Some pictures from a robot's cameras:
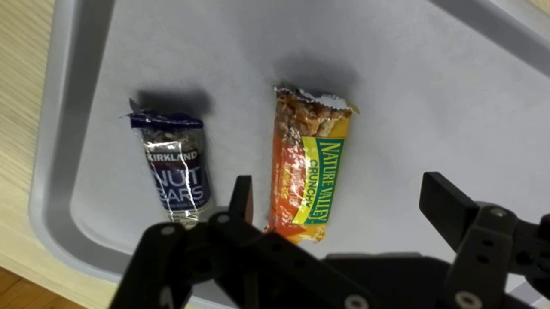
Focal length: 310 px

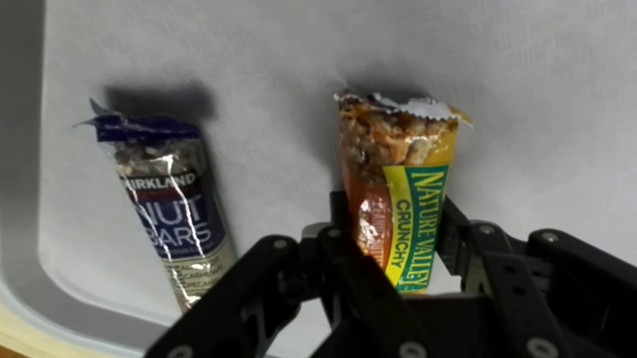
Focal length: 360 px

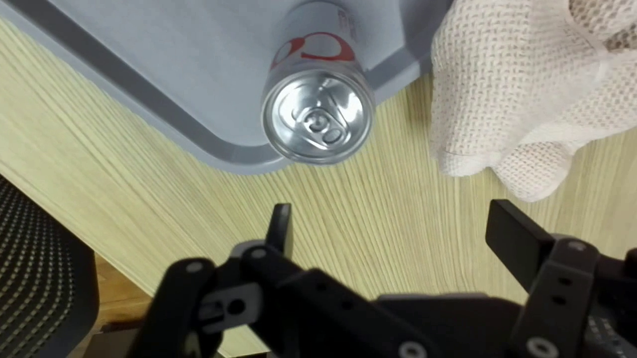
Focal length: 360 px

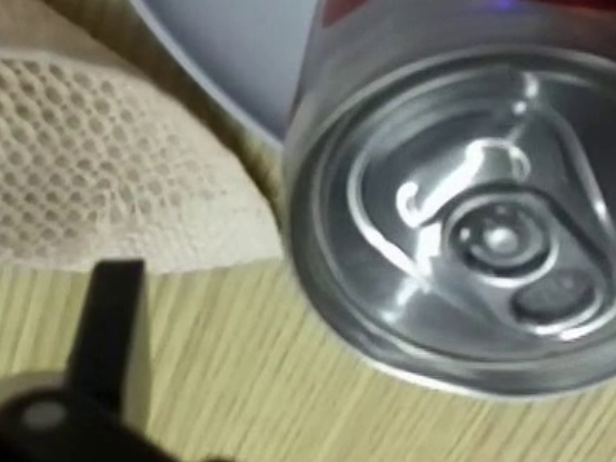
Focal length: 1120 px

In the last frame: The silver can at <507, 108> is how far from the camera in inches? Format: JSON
{"answer_in": 5.0}
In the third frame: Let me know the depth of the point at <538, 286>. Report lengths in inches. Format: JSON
{"answer_in": 3.4}
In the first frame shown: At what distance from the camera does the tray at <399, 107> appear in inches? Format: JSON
{"answer_in": 7.6}
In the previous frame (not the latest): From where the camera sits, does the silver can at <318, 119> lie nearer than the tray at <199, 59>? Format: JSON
{"answer": true}
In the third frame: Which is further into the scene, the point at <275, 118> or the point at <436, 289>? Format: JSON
{"answer": "point at <436, 289>"}
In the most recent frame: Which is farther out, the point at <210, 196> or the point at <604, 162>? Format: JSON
{"answer": "point at <210, 196>"}
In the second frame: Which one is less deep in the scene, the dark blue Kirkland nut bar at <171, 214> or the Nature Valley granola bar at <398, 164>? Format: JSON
{"answer": "Nature Valley granola bar"}
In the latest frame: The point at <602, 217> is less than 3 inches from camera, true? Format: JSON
{"answer": false}
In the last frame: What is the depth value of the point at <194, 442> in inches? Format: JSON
{"answer_in": 12.9}
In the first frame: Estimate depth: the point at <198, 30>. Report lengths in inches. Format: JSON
{"answer_in": 6.7}
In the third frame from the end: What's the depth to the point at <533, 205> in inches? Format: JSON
{"answer_in": 6.8}
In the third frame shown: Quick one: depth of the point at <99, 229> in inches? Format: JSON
{"answer_in": 15.2}
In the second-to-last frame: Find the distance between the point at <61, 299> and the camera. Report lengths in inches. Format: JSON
{"answer_in": 24.5}
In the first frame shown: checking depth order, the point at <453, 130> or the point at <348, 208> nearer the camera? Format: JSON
{"answer": "point at <453, 130>"}
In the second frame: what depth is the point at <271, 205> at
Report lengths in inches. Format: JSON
{"answer_in": 7.0}
